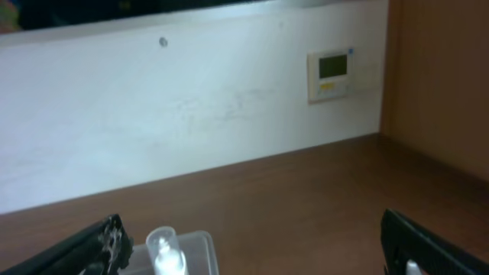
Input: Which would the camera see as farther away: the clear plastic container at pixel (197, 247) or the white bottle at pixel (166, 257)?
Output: clear plastic container
